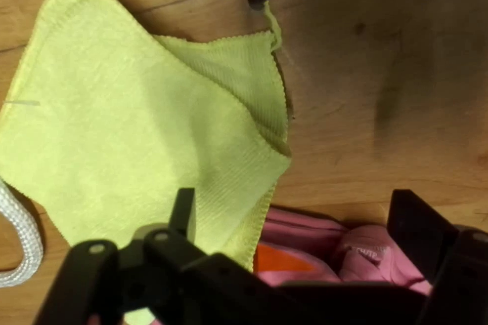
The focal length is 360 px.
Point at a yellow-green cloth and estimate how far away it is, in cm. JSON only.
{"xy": [119, 124], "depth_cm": 18.5}
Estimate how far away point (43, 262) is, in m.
0.31
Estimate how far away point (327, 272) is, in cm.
20.8
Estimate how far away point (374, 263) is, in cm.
21.1
